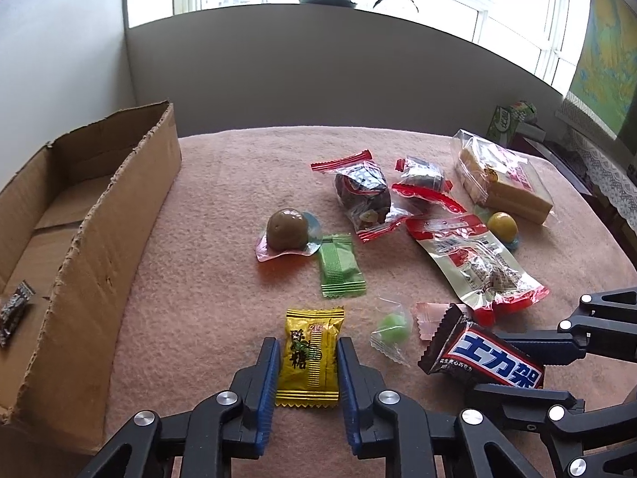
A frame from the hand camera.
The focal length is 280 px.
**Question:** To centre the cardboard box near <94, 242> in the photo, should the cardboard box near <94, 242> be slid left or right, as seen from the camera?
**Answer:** right

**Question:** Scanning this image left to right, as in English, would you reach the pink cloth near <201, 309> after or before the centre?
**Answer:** before

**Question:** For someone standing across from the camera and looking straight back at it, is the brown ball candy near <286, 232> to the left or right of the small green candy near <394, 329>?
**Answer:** right

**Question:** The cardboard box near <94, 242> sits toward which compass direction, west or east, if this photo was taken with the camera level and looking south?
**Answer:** east

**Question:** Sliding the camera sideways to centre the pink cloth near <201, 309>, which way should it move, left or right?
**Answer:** left

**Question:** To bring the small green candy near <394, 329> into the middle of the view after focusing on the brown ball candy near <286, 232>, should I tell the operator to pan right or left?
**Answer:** right

